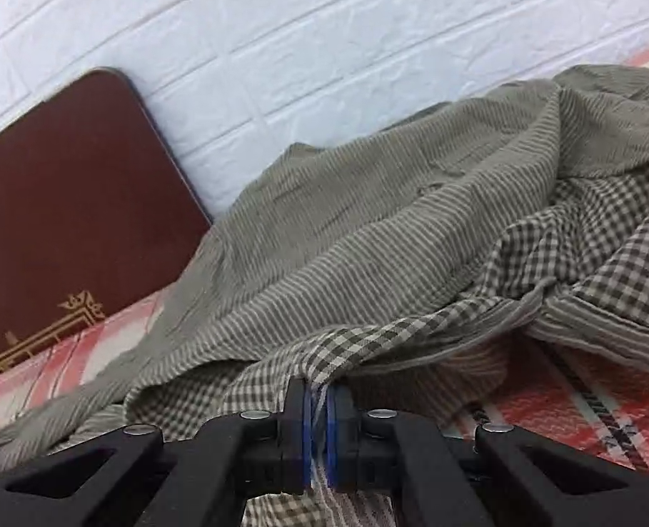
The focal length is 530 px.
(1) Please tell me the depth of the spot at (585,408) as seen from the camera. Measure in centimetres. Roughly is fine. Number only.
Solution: 22
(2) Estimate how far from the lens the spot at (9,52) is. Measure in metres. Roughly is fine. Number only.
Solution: 0.47
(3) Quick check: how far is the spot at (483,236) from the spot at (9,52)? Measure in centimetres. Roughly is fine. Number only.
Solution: 50
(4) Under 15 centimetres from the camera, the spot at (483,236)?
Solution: no
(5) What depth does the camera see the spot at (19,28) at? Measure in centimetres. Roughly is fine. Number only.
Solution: 46
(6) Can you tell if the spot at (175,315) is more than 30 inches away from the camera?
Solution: no
